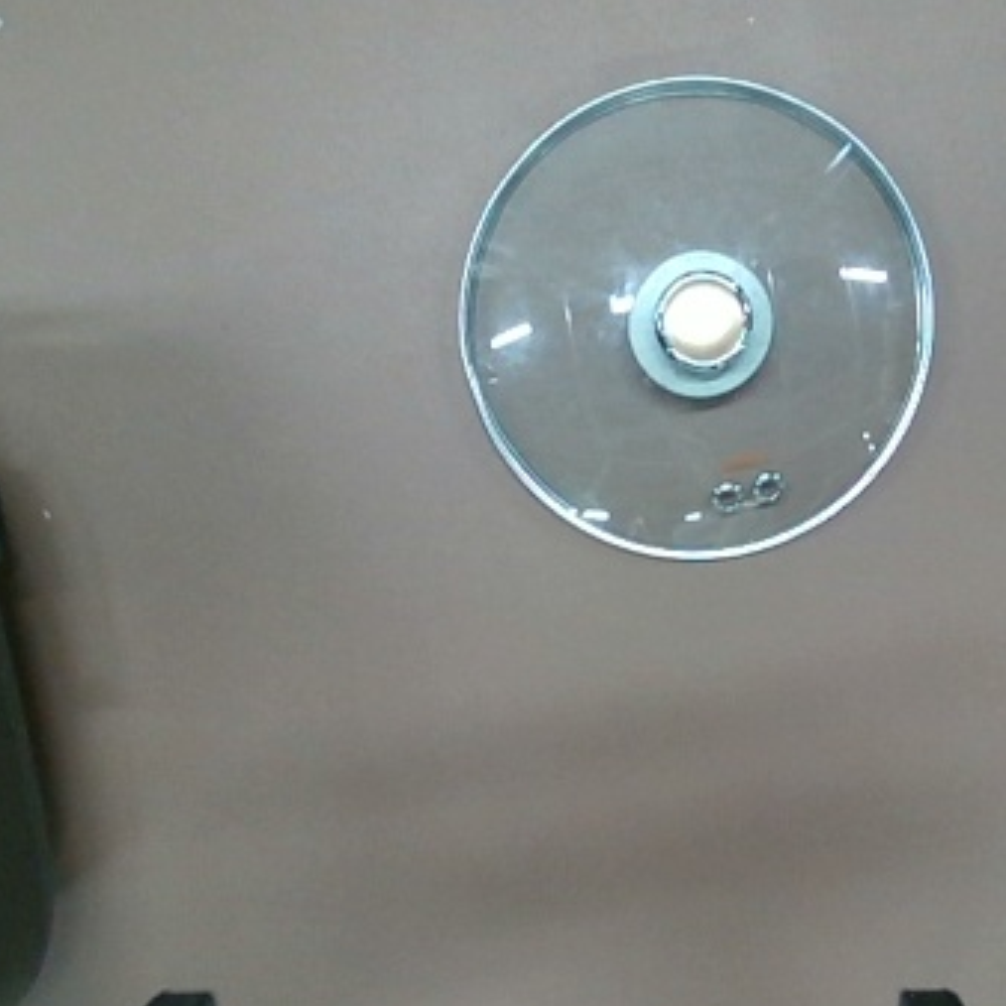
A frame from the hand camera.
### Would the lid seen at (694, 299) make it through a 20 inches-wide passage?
Yes

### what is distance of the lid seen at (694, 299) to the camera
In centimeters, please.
53.4 centimeters

